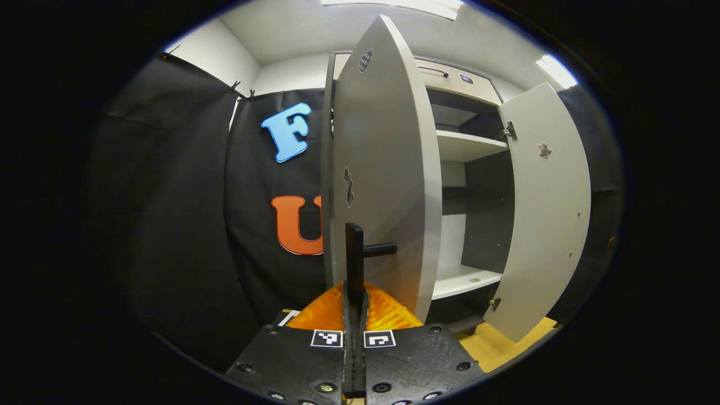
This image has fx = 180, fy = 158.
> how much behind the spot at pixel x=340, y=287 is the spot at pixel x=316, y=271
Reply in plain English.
The difference in camera distance, the spot at pixel x=316, y=271 minus the spot at pixel x=340, y=287, is 607 mm.
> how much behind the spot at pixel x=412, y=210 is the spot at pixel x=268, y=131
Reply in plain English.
The difference in camera distance, the spot at pixel x=268, y=131 minus the spot at pixel x=412, y=210, is 590 mm.
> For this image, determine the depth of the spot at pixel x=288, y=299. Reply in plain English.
The distance between the lens and the spot at pixel x=288, y=299 is 727 mm.
